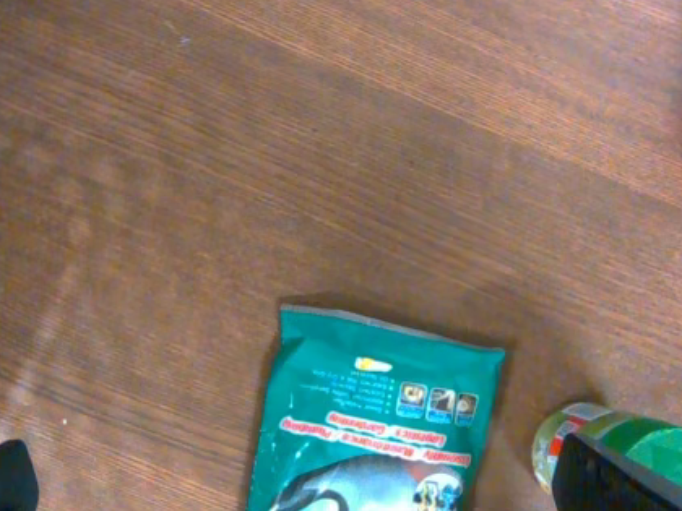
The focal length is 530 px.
- In a photo editor, should I drag the green-lidded jar right or left to bring it horizontally closer to the green packet at (382, 388)?
= left
- If a cloth were dragged sideways across the view toward the right, which would be the final one it met, the green packet at (382, 388) or the green-lidded jar?
= the green-lidded jar
